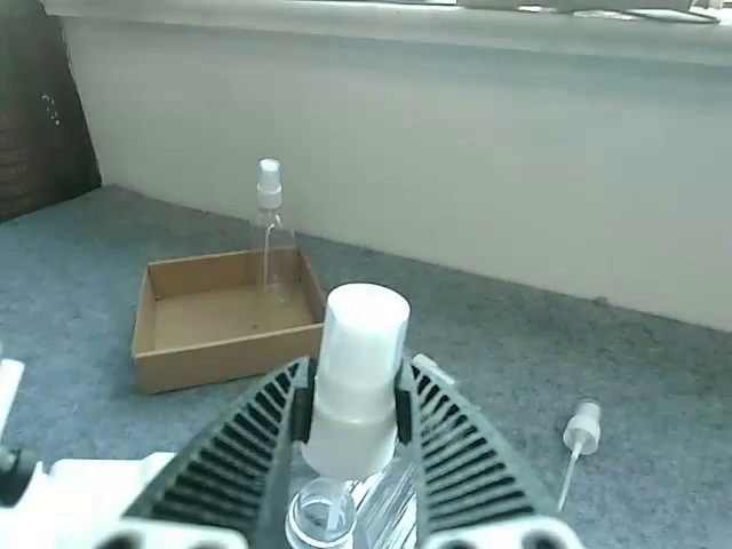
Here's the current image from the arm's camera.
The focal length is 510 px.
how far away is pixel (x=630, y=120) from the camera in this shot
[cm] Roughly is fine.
Maybe 44 centimetres.
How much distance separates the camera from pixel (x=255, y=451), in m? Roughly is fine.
Pixel (x=255, y=451) sits about 0.09 metres away.
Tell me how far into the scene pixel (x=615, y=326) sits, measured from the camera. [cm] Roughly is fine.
Somewhere near 49 centimetres.
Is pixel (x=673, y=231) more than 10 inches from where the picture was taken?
Yes
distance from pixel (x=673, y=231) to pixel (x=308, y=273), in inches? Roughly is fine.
~13 inches
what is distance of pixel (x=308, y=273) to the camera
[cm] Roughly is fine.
Its depth is about 51 centimetres.
